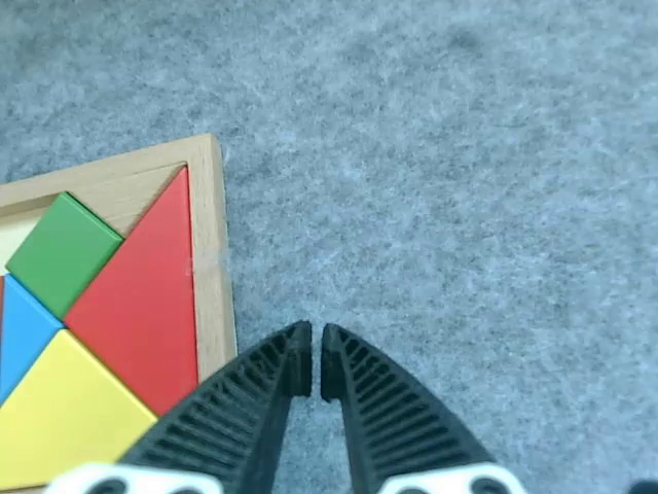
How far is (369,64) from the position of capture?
175 mm

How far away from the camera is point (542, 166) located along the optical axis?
15.2cm

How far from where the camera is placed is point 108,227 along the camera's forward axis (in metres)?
0.168

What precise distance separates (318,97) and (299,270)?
67 mm

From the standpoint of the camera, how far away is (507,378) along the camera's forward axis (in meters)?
0.138

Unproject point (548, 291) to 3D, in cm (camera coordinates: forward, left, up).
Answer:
(14.2, -6.3, -1.4)

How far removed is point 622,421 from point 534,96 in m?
0.105

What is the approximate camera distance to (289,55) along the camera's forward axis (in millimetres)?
183

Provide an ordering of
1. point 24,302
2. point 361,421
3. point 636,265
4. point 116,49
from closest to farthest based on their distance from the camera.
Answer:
point 361,421
point 636,265
point 24,302
point 116,49

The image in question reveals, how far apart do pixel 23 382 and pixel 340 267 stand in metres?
0.116

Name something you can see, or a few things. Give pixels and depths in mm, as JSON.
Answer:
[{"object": "red triangle", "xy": [145, 309], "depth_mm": 158}]

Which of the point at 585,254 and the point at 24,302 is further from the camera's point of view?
the point at 24,302

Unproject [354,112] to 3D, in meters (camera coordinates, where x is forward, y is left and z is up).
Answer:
(0.171, -0.005, 0.050)

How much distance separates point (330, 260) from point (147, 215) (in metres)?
0.068

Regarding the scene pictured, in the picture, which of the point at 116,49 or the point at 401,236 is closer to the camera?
the point at 401,236

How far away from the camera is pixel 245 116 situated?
7.09 inches

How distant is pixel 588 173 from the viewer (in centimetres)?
14.8

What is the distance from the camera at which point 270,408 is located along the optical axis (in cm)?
9.5
